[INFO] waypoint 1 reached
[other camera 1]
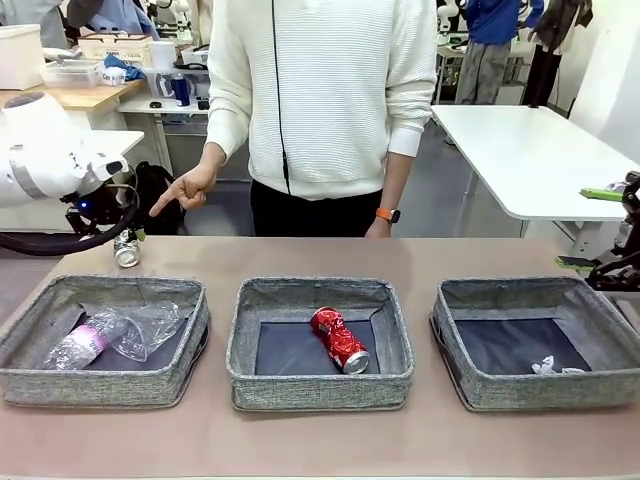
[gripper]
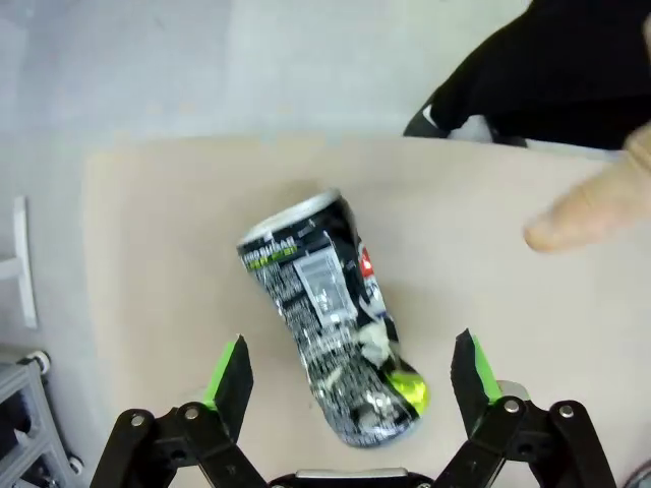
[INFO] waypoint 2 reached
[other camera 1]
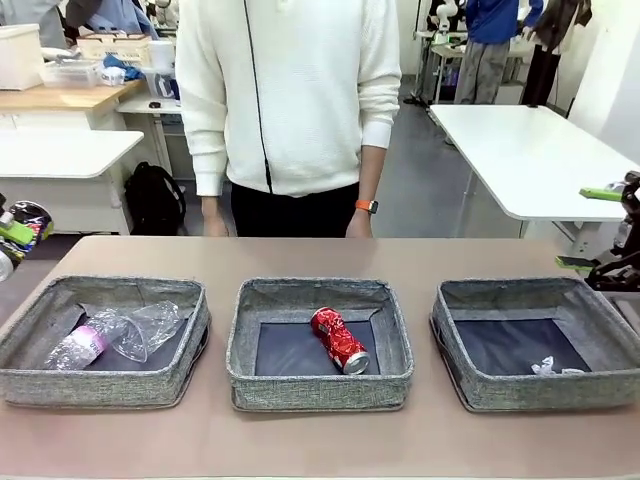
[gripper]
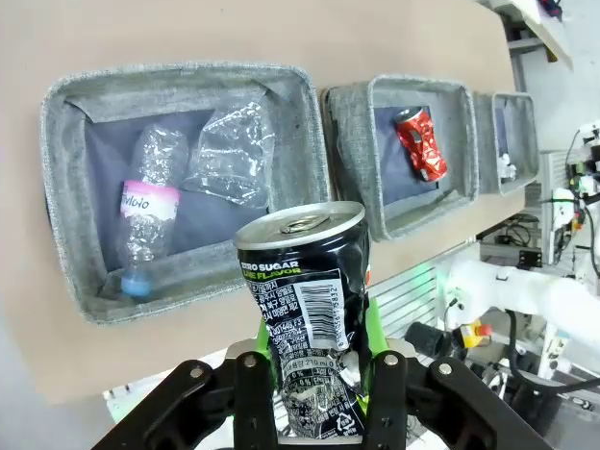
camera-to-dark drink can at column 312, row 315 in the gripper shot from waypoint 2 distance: 0.116 metres
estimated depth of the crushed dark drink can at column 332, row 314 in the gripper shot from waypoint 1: 0.147 metres
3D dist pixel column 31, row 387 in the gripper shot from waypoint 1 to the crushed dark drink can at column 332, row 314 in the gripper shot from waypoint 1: 1.412 metres
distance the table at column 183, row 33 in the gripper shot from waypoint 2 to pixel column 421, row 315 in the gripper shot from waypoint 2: 0.847 metres
